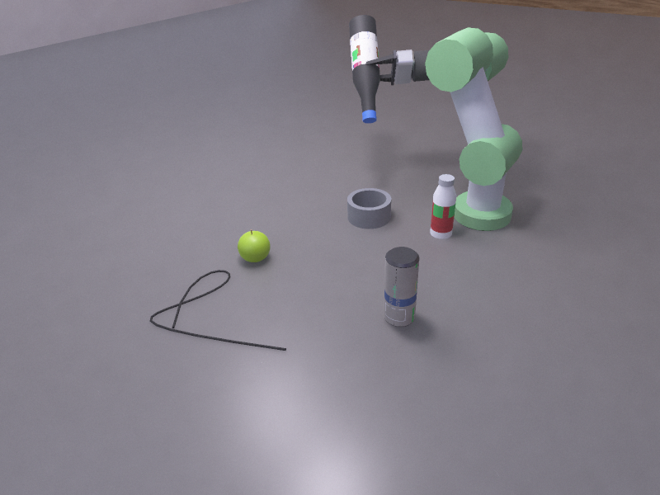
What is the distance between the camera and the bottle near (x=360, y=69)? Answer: 104.2 centimeters
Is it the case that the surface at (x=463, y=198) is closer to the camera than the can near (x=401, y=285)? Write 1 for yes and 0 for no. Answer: 0
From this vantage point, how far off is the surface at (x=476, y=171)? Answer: 98.0 centimeters
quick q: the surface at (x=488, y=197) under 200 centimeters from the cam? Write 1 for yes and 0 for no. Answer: 1
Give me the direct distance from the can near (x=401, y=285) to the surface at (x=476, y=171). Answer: 35.5 centimeters
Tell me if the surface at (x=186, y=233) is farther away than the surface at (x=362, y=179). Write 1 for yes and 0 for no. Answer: 0
